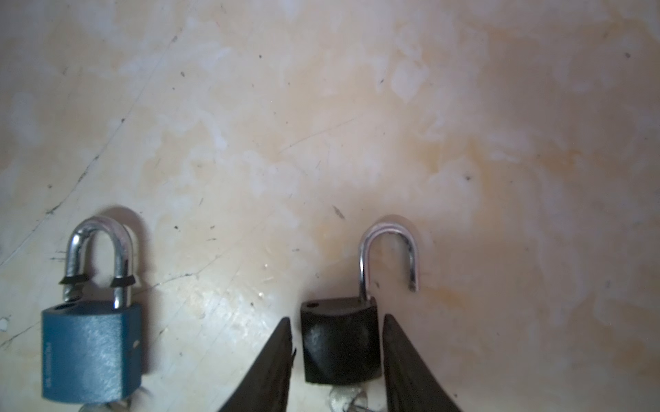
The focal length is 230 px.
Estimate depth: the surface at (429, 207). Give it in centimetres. The depth is 10.1 centimetres.
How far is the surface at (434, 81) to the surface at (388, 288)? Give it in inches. Just about 3.4 inches.
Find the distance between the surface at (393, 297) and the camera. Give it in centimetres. 10.2 centimetres or so.
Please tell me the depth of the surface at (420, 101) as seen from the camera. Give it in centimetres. The camera is 10.1 centimetres from the surface at (420, 101).
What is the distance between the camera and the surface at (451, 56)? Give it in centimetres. It's about 10.0 centimetres away.
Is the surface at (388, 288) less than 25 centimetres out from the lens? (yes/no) yes
